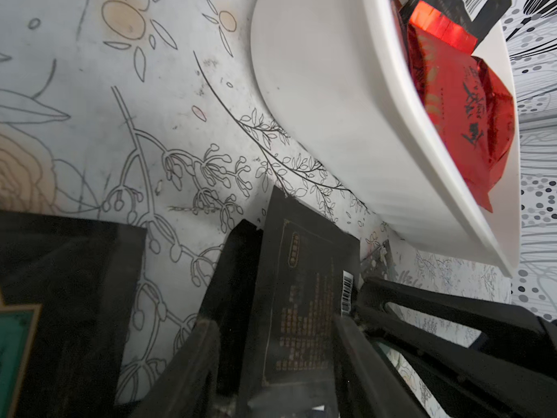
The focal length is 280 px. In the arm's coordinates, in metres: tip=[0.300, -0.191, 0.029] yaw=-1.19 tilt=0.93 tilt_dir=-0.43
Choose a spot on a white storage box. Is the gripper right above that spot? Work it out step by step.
White storage box: pixel (319, 99)
Going straight down, the gripper lands at: (249, 321)
Gap right in the image ≈ 0.009 m
Gap up in the image ≈ 0.076 m
Image right, in the arm's axes = (cos(yaw), sin(yaw)) = (cos(-1.19), sin(-1.19)) = (0.372, -0.928)
Image up, in the arm's axes = (-sin(yaw), cos(yaw)) = (0.928, 0.372)
Move = gap right · image right + gap up · image up = 0.009 · (0.372, -0.928) + 0.076 · (0.928, 0.372) = (0.074, 0.020) m
New position = tip + move = (0.300, -0.191) + (0.074, 0.020) = (0.374, -0.171) m
Length of the move = √(0.074² + 0.020²) = 0.077 m
Lined up (within 0.02 m)? 0.077 ≥ 0.02, so no
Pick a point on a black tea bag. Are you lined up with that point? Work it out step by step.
Black tea bag: pixel (302, 302)
Going straight down, the gripper lands at: (249, 321)
Gap right in the image ≈ 0.027 m
Gap up in the image ≈ 0.002 m
Image right, in the arm's axes = (cos(yaw), sin(yaw)) = (cos(-1.19), sin(-1.19)) = (0.372, -0.928)
Image up, in the arm's axes = (-sin(yaw), cos(yaw)) = (0.928, 0.372)
Move = gap right · image right + gap up · image up = 0.027 · (0.372, -0.928) + 0.002 · (0.928, 0.372) = (0.012, -0.024) m
New position = tip + move = (0.300, -0.191) + (0.012, -0.024) = (0.312, -0.215) m
Length of the move = √(0.012² + (-0.024)²) = 0.027 m
Lined up (within 0.02 m)? 0.027 ≥ 0.02, so no
